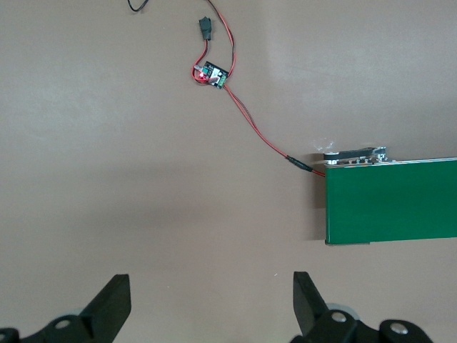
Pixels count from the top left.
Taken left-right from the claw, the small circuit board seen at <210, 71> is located 3.0 cm to the left.
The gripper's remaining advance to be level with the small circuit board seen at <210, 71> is 38.7 cm.
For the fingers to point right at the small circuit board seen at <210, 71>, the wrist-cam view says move up.
